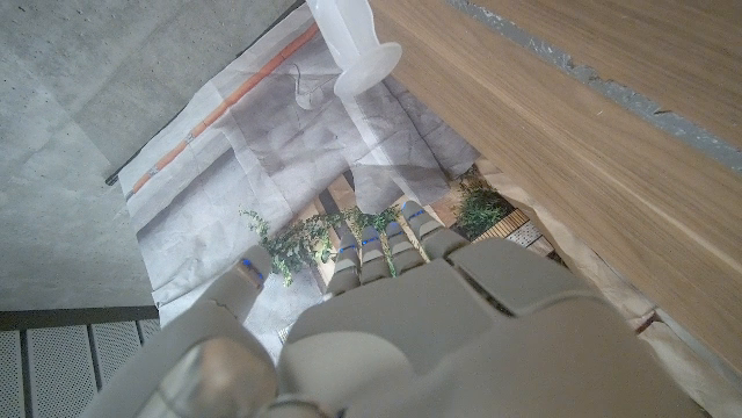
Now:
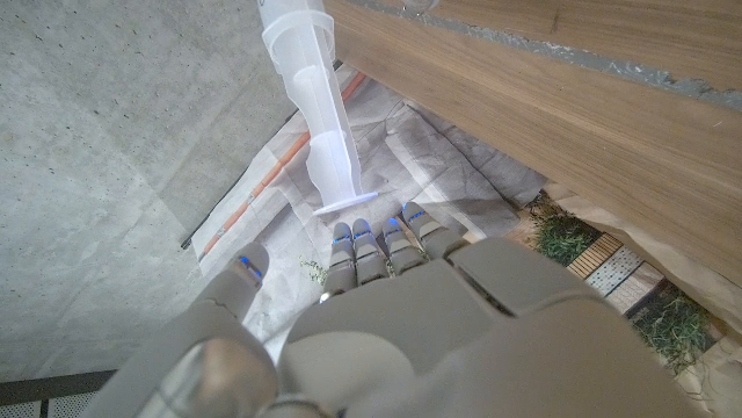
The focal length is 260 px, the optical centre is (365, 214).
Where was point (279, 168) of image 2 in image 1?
[225, 109]
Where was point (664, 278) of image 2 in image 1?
[553, 250]
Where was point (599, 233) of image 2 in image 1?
[513, 209]
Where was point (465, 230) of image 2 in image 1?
[401, 193]
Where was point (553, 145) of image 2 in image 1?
[486, 120]
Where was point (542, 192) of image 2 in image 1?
[473, 166]
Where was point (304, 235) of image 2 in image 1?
[245, 183]
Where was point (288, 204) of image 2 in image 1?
[230, 149]
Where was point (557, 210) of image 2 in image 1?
[483, 184]
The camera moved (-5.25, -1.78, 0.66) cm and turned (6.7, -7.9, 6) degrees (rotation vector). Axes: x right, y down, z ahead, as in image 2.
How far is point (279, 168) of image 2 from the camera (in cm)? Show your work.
In image 1: (225, 109)
Lens distortion: small, but non-square pixels can throw off triangulation
Estimated depth ≈ 85.9 cm
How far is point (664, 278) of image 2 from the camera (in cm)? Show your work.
In image 1: (553, 250)
Lens distortion: small
Corrected for the turn = (553, 250) rotated by (-6.7, 7.9, -6) degrees = (624, 263)
Disparity in x = 624 - 664 = -40 px
Pixels from centre = 624 - 365 = 259 px
Depth = (focal length · move right - pixels from centre · move ahead) / disparity = (260 · (-5.25) - 259 · 0.66) / (-40) = (-1365 - 170.94) / (-40) = -1535.94 / (-40) = 38.4 cm
